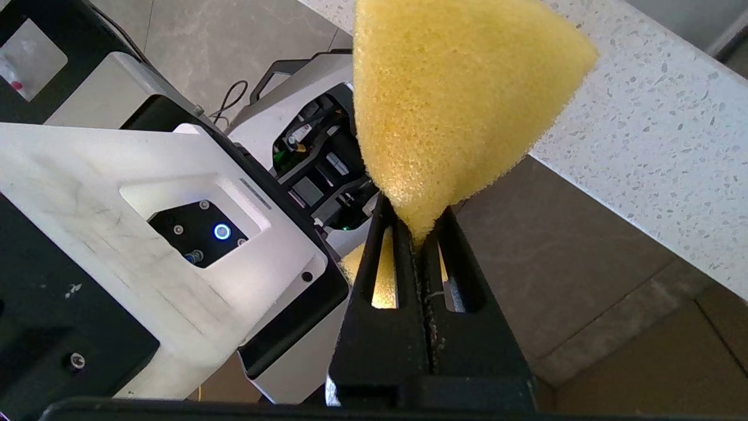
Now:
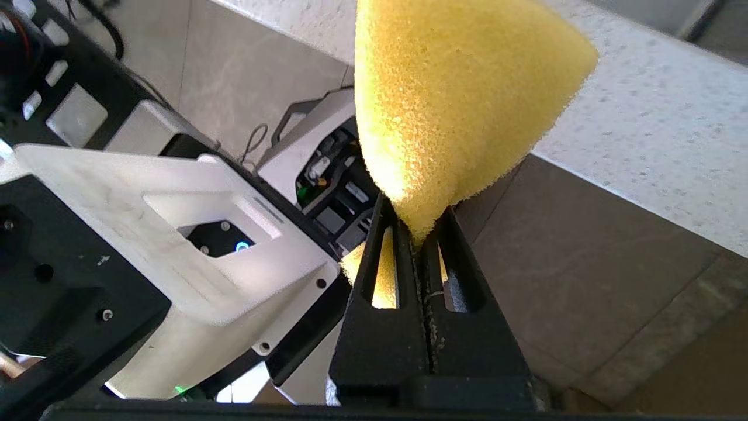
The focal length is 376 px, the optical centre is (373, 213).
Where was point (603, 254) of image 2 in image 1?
[570, 248]
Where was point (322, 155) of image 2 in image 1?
[304, 121]
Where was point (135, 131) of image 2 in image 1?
[102, 85]
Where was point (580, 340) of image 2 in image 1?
[537, 325]
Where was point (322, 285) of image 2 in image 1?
[308, 278]
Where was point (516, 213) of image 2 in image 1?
[494, 200]
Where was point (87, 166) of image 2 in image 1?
[51, 150]
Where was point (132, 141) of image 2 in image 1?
[96, 97]
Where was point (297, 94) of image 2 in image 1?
[281, 49]
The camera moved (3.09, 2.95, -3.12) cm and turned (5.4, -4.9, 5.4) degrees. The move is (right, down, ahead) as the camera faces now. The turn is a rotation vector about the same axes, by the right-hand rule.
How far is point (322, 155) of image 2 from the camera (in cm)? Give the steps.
In image 1: (304, 121)
Lens distortion: small
Without the rotation = (304, 121) rotated by (-5.4, 4.9, -5.4) degrees = (331, 164)
Shift in x = 331 - 322 = 9 px, too small to triangulate
Estimated depth ≈ 115.0 cm
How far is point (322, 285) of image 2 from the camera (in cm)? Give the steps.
In image 1: (308, 278)
Lens distortion: small
Without the rotation = (308, 278) rotated by (-5.4, 4.9, -5.4) degrees = (348, 319)
Shift in y = 319 - 285 = 34 px
Pixels from centre = 319 - 213 = 106 px
Depth = (focal length · move down - pixels from centre · move ahead) / shift = (376 · 2.95 - 106 · (-3.12)) / 34 = (1109.2 - (-330.72)) / 34 = 1439.92 / 34 = 42.4 cm
